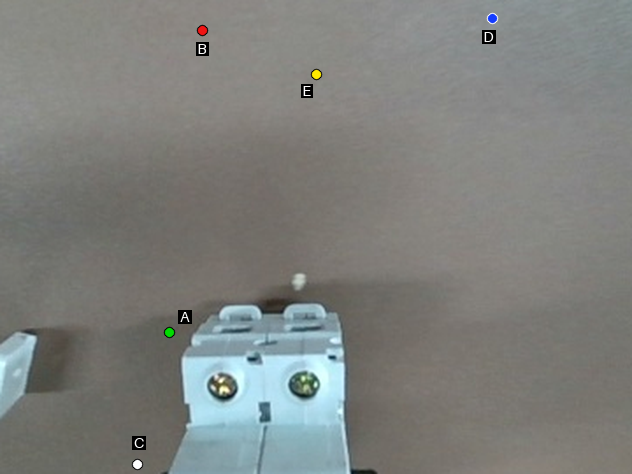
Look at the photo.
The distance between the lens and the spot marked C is 212 mm.
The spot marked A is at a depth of 203 mm.
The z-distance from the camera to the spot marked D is 184 mm.
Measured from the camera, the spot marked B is 184 mm away.
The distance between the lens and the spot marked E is 187 mm.
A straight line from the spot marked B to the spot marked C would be 133 mm long.
